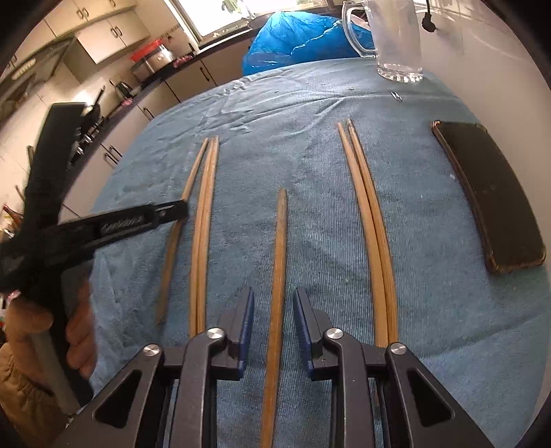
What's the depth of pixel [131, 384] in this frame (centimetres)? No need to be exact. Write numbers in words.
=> five centimetres
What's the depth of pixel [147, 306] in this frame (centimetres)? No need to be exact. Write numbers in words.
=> sixteen centimetres
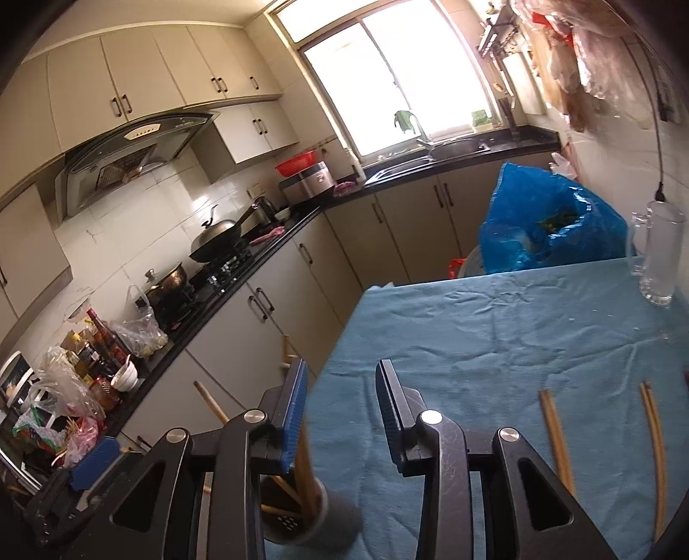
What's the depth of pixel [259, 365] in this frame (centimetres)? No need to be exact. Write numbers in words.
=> one hundred six centimetres
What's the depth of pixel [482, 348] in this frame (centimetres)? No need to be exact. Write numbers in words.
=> thirty-four centimetres
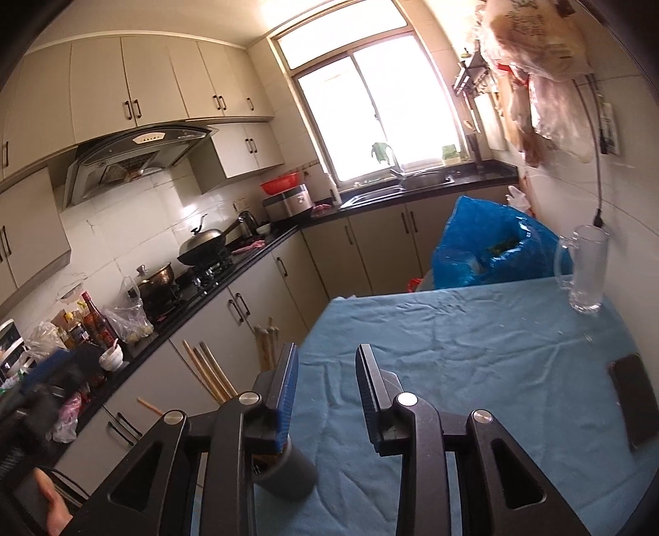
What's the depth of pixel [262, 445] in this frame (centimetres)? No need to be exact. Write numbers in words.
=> seven centimetres
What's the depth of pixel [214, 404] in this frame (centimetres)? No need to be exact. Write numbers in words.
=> ninety-five centimetres
